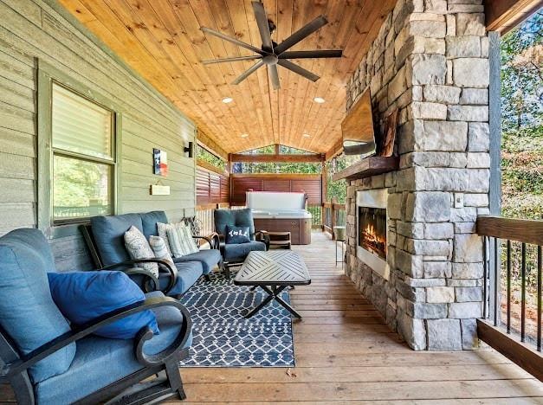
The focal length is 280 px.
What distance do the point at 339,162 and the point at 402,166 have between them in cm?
503

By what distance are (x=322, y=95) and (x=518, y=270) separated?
3.52m

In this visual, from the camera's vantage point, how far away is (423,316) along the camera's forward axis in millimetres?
2051

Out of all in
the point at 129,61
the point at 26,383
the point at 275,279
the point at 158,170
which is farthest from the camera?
the point at 158,170

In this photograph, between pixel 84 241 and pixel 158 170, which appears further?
pixel 158 170

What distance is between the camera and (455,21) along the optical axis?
2.06 meters

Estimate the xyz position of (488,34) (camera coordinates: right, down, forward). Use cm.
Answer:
(162, -126, 205)

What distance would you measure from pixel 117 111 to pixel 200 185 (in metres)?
3.42

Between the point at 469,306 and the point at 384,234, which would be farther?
the point at 384,234

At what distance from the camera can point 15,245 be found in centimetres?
113

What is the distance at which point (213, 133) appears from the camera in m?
6.85

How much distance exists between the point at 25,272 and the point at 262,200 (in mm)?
6332

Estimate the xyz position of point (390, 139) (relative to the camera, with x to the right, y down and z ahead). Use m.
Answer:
(1.02, -0.54, 2.38)

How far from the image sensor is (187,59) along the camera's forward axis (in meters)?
3.33

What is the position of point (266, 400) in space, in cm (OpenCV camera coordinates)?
(-3, 111, 155)

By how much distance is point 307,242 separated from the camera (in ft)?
21.6

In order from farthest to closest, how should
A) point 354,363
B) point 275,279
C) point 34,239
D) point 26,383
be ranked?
point 275,279, point 354,363, point 34,239, point 26,383

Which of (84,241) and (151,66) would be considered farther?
(151,66)

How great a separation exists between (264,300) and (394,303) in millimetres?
1169

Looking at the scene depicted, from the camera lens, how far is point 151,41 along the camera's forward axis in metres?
2.88

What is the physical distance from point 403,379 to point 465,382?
0.37 m

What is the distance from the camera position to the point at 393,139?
231 cm

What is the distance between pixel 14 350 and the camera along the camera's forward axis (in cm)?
108
